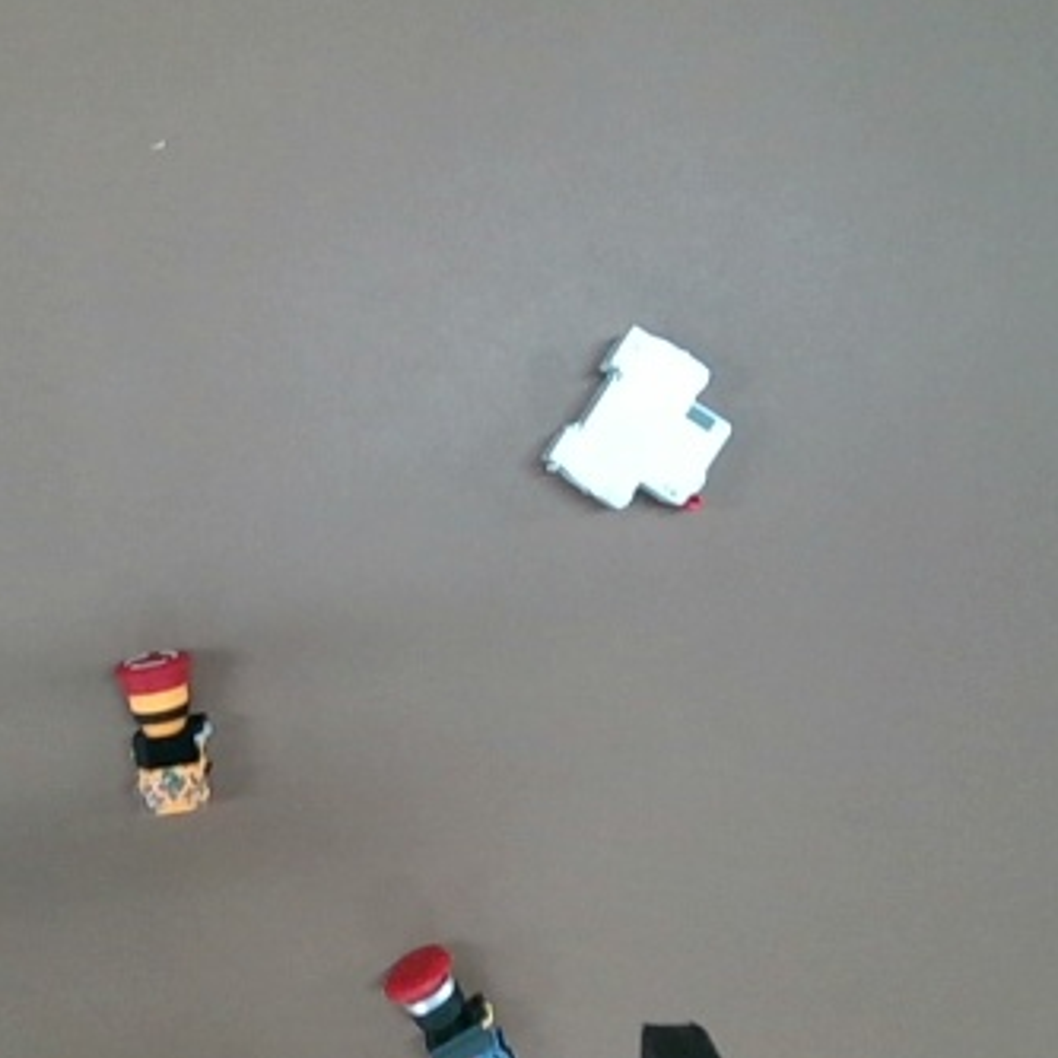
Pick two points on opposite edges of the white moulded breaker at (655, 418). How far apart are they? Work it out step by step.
Actual size ≈ 7.9 cm
Edge pixels: (603, 503), (694, 358)
Size in the image = √((694 - 603)² + (503 - 358)²) = 171 px
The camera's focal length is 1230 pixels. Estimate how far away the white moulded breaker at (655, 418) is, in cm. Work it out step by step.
Distance from the camera = focal length · actual size / size in the image = 1230 · 7.9 / 171 = 56.8 cm
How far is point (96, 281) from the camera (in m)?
0.609
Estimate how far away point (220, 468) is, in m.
0.618
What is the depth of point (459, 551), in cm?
62.0
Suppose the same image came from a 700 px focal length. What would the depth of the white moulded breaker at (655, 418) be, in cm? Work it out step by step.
Distance from the camera = focal length · actual size / size in the image = 700 · 7.9 / 171 = 32.3 cm
